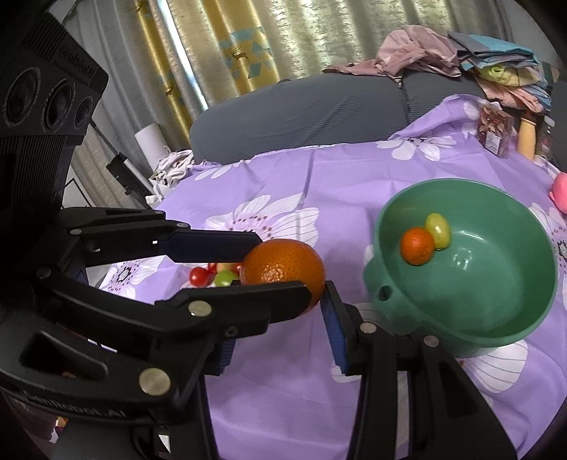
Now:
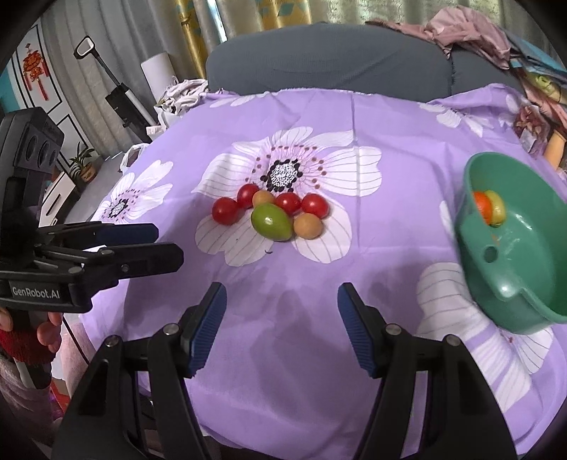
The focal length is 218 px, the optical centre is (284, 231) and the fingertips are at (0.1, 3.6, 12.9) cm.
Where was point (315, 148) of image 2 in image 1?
[266, 217]
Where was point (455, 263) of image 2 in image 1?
[370, 302]
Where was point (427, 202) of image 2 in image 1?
[354, 249]
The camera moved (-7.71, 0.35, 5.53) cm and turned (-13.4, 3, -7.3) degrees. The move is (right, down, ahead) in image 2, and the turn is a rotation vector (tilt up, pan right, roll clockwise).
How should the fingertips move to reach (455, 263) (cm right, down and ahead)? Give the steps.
In image 1: (370, 302)
Lens distortion: too large to triangulate
Depth ≈ 13.4 cm
Right of the camera ≈ 13.8 cm
Down from the camera ≈ 2.6 cm
From the fingertips = (right, down, depth) − fingertips = (13.8, 2.6, 13.4) − (0.1, 3.6, 12.9) = (13.7, -1.0, 0.5) cm
Between the fingers? no
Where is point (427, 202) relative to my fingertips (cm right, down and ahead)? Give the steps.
In image 1: (354, 249)
Lens distortion: too large to triangulate
Depth ≈ 18.4 cm
Right of the camera ≈ 14.4 cm
Down from the camera ≈ -2.9 cm
From the fingertips = (right, down, depth) − fingertips = (14.4, -2.9, 18.4) − (0.1, 3.6, 12.9) = (14.3, -6.5, 5.5) cm
Between the fingers? no
